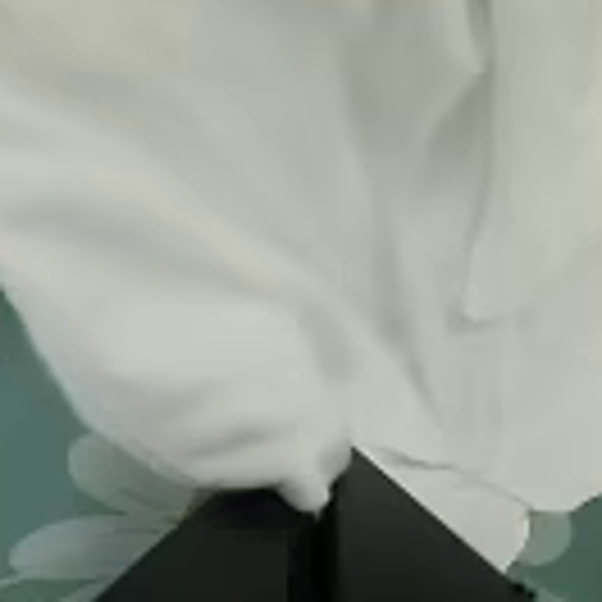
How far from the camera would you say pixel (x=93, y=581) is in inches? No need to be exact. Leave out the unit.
8
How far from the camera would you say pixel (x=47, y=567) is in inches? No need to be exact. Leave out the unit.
8
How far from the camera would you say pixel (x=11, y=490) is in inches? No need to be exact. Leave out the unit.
7
